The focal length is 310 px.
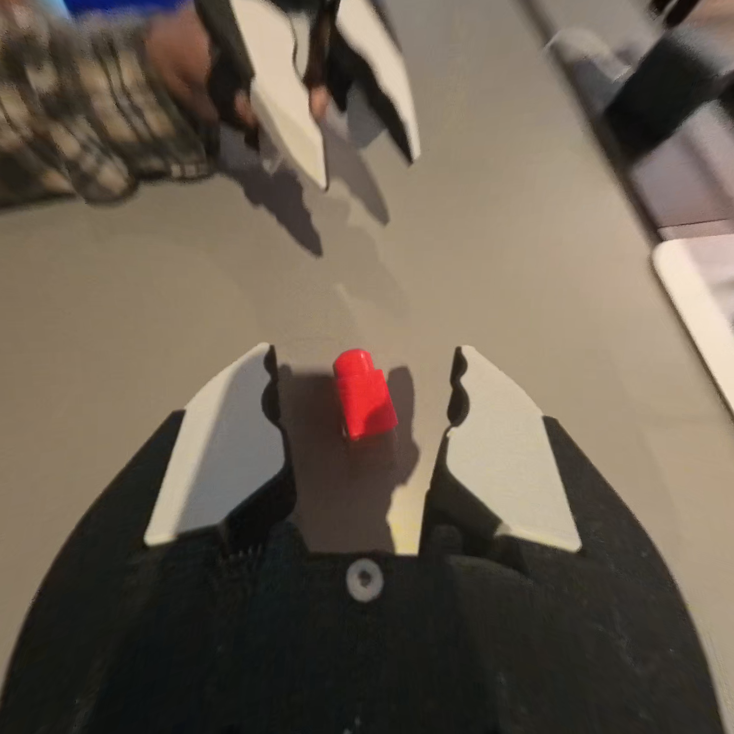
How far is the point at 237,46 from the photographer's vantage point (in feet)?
0.482

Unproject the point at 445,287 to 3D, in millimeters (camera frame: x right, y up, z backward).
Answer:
(67, 68, -264)

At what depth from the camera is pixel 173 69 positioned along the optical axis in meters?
0.202

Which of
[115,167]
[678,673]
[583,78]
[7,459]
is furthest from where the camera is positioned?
[583,78]

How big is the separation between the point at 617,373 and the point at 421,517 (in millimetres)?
197

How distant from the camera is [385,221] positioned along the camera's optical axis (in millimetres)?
281

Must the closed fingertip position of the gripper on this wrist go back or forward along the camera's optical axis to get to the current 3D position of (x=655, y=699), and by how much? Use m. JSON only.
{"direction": "back", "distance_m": 0.102}

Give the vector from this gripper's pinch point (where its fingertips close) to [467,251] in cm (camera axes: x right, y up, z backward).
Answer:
(9.0, 9.5, -13.3)

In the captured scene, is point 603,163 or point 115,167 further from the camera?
point 603,163

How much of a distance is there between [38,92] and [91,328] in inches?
6.25

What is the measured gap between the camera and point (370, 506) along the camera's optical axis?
0.206 meters

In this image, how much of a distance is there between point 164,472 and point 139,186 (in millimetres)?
317

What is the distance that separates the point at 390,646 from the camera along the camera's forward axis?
0.042 metres

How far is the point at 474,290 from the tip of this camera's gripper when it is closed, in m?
0.163

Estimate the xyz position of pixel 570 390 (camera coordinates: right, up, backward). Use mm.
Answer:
(160, -18, -242)

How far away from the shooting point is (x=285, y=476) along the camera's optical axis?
0.071 metres

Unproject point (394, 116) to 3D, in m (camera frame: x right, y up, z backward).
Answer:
(0.017, 0.152, -0.186)

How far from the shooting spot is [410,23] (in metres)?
0.371

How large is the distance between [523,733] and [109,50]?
0.362 meters

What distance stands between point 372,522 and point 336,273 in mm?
192

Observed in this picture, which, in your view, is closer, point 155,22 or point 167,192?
point 155,22

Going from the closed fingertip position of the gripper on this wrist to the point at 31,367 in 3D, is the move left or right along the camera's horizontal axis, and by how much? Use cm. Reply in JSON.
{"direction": "left", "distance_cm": 23.9}

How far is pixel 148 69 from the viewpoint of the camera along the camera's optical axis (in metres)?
0.209

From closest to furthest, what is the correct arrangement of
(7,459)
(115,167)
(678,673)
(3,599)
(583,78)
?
(678,673) → (3,599) → (7,459) → (115,167) → (583,78)

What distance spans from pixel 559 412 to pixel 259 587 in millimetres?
249

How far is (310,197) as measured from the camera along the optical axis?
11.16 inches

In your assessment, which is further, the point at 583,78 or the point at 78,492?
the point at 583,78
